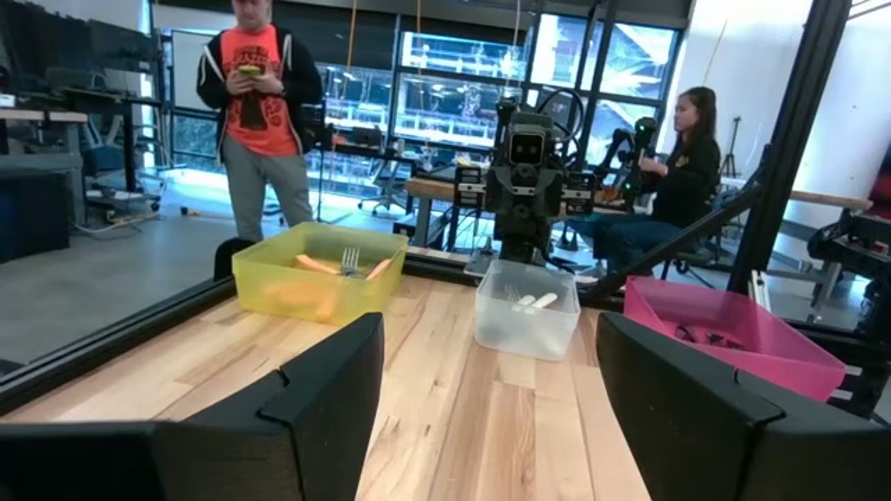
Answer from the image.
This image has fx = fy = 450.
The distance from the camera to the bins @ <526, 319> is 21.2 in.
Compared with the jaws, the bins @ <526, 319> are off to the right.
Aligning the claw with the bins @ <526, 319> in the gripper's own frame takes 3.1 in to the right and 7.9 in down.
